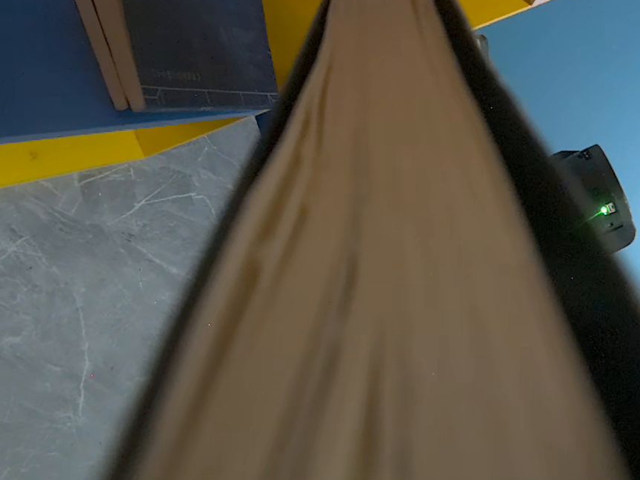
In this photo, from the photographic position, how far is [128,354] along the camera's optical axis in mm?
458

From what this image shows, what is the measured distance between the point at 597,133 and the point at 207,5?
0.586 m

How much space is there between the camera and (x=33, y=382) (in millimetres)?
381

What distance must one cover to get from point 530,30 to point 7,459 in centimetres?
73.3

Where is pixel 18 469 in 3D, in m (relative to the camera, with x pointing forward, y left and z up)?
(0.360, 0.185, -0.134)

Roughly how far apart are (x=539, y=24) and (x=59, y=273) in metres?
0.664

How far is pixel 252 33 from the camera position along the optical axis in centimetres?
42.2

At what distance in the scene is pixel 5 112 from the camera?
0.774 feet

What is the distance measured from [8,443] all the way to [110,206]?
0.627ft

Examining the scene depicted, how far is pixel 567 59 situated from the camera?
675 mm

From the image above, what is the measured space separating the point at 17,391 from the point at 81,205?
14.4cm

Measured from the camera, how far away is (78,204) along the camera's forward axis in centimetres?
44.8

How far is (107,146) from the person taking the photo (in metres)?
0.478

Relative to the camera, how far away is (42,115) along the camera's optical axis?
25.2 cm

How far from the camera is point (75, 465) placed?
15.52 inches

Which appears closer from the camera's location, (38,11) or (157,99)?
(38,11)

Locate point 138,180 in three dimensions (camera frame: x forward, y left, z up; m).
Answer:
(0.518, 0.172, 0.056)

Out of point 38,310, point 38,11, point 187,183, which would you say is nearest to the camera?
point 38,11

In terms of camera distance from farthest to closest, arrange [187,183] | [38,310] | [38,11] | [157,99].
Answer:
[187,183] → [38,310] → [157,99] → [38,11]

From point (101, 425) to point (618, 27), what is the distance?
75.7 centimetres

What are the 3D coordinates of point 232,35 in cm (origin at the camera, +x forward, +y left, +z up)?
(39.5, 6.5, 15.0)

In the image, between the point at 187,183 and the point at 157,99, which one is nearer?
the point at 157,99
